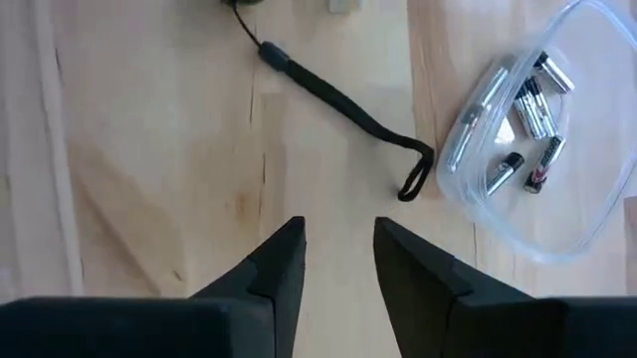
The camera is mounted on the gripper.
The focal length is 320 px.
Does pixel (185, 88) sit beyond the 0.4 m mark from the camera?
Answer:
No
Looking at this photo, is pixel (361, 205) or pixel (580, 207) farther from where the picture was taken?
Answer:
Pixel (580, 207)
How much extra depth does pixel (521, 258) have over pixel (134, 88)?
Answer:
Around 0.065 m
What's the distance to pixel (262, 37) from the camera position?
Answer:
Around 0.173 m
From the camera, how far is pixel (312, 108)?
Answer:
Around 0.180 m
Calculate the distance from pixel (134, 88) to pixel (262, 37).
Answer:
Around 0.069 m
If you stretched a string from pixel (580, 207) straight to pixel (361, 205), how long would it be?
Answer:
Around 0.174 m
